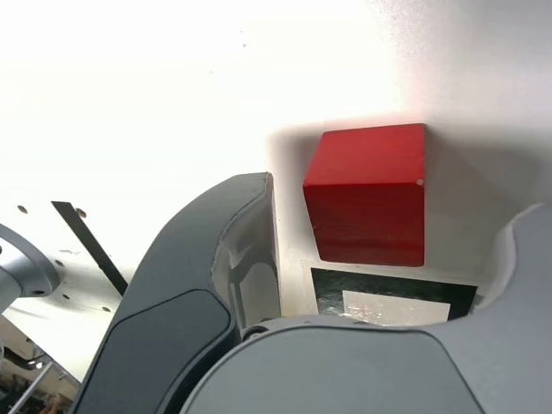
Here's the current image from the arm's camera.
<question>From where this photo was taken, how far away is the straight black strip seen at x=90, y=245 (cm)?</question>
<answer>28.2 cm.</answer>
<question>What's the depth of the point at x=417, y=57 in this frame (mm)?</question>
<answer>124 mm.</answer>
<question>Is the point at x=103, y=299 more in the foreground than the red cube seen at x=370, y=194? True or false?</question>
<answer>False.</answer>
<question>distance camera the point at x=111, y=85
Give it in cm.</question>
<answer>17.2 cm.</answer>
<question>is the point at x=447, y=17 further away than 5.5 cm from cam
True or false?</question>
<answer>True.</answer>
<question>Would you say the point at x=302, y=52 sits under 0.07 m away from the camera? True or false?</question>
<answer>False.</answer>
